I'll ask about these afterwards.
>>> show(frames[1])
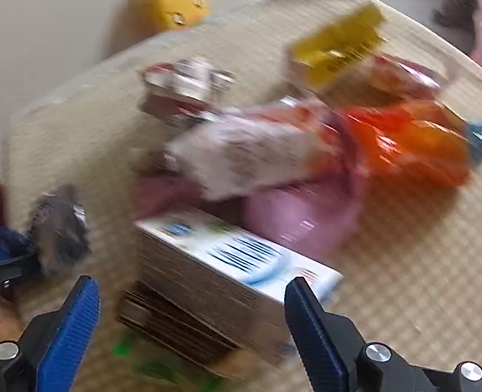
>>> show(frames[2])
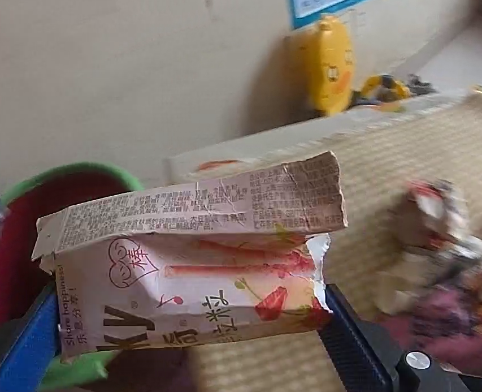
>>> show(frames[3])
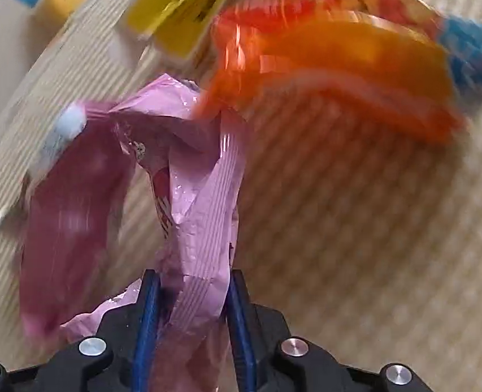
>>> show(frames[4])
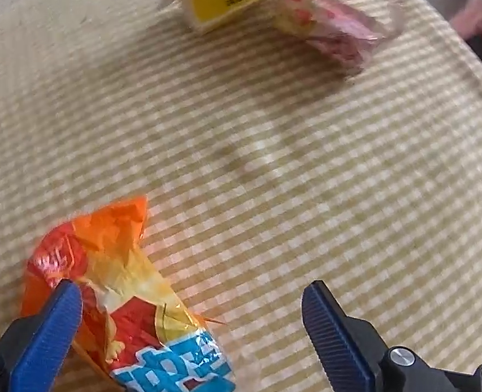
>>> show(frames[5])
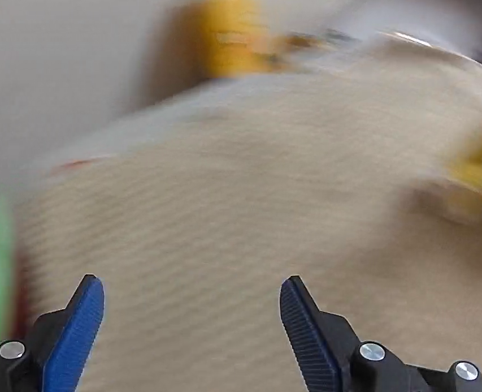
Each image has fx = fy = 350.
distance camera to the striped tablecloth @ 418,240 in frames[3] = 13.5 centimetres
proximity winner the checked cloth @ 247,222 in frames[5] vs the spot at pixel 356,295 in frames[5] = the spot at pixel 356,295 in frames[5]
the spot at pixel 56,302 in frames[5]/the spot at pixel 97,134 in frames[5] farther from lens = the spot at pixel 97,134 in frames[5]
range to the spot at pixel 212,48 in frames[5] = 63.2 centimetres
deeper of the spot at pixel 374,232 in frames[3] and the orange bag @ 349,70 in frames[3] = the spot at pixel 374,232 in frames[3]
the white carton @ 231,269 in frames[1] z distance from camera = 16.7 centimetres
